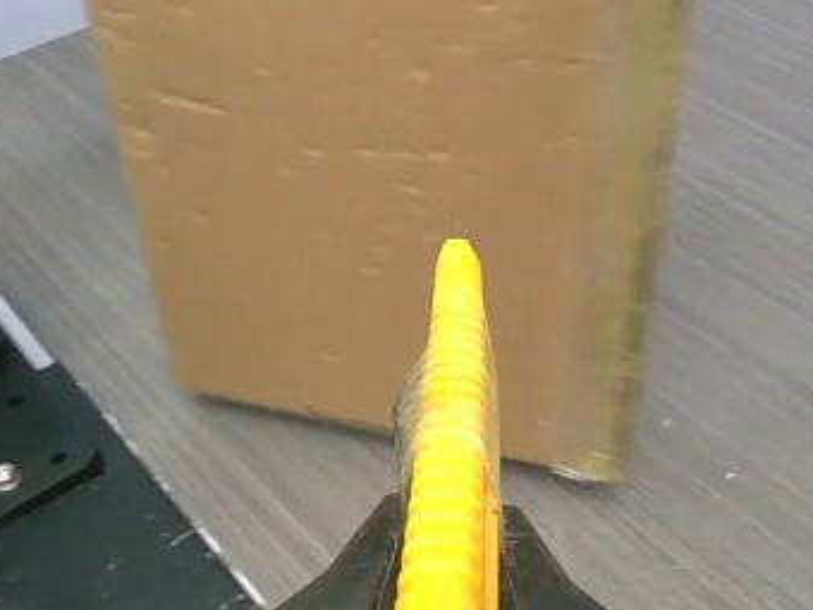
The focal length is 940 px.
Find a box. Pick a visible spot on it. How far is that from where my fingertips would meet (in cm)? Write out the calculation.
Where the fingertips would meet: pixel (447, 533), depth ≈ 14.9 cm
Box: pixel (379, 51), depth ≈ 27.2 cm
Forward = object depth - fingertip depth = 27.2 - 14.9 = 12.3 cm
Right of the fingertips ≈ -2.2 cm
Down from the fingertips ≈ -12.5 cm
Straight-line distance = √(forward² + right² + down²) = √(12.3² + (-2.2)² + (-12.5)²) = 17.7 cm
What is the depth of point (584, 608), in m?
0.102
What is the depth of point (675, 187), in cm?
48.8
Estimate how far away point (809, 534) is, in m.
0.356
